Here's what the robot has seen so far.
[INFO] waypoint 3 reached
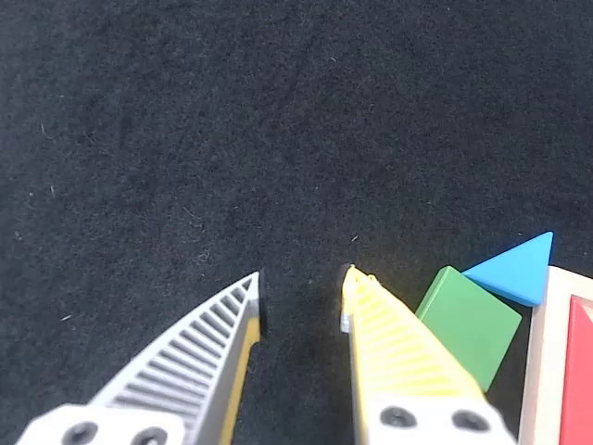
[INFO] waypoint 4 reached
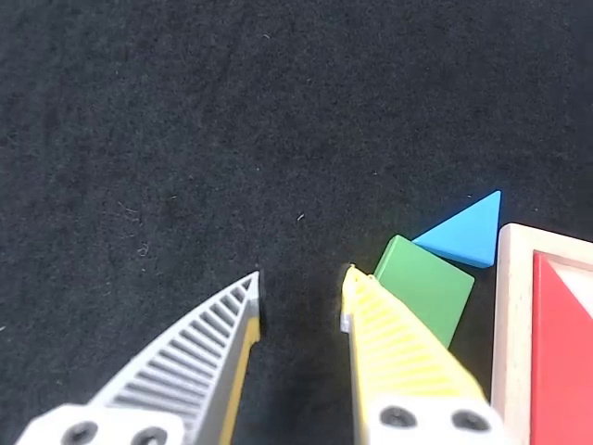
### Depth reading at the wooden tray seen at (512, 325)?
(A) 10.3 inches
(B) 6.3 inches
B

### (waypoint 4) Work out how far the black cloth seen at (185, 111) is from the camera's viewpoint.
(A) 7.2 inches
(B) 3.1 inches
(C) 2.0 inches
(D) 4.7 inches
A

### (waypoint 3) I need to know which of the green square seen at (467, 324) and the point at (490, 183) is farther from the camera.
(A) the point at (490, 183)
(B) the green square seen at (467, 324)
A

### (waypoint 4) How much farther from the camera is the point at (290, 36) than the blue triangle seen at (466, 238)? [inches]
1.2 inches

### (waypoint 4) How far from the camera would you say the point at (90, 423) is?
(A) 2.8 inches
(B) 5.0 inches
A

